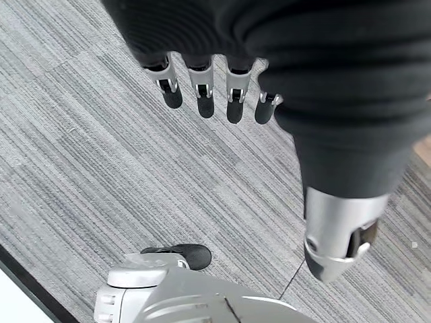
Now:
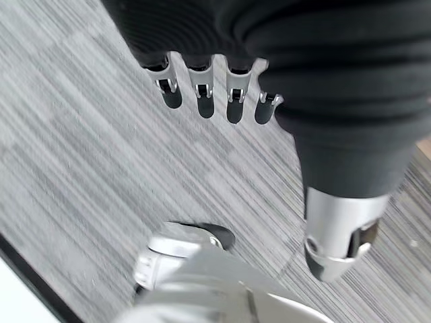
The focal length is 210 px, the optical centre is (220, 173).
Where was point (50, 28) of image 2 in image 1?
[55, 49]
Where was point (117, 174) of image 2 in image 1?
[127, 191]
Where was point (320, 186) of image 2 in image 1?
on the gripper
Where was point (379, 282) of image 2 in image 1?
[384, 284]
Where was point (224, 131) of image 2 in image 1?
[230, 144]
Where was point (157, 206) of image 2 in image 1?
[168, 220]
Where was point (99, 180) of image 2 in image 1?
[109, 197]
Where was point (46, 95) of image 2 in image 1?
[54, 115]
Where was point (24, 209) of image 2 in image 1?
[35, 230]
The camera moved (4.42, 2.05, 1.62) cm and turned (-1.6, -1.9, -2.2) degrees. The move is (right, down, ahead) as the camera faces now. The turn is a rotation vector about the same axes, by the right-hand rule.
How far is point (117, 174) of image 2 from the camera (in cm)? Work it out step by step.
Same point in image 1: (127, 191)
Lens distortion: small
Without the rotation = (127, 191) rotated by (1.6, 1.9, 2.2) degrees = (135, 182)
Shift in x = 135 − 117 = 18 px
Pixels from centre = 135 − 220 = -85 px
Depth = (focal length × move right − pixels from centre × move ahead) ÷ shift = (210 × 4.42 − (-85) × 1.62) ÷ 18 = (928.2 − (-137.7)) ÷ 18 = 1065.9 ÷ 18 = 59.2 cm
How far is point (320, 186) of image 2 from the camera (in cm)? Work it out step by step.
Same point in image 1: it moves with the camera, so can't triangulate
Estimated depth ≈ 6.8 cm
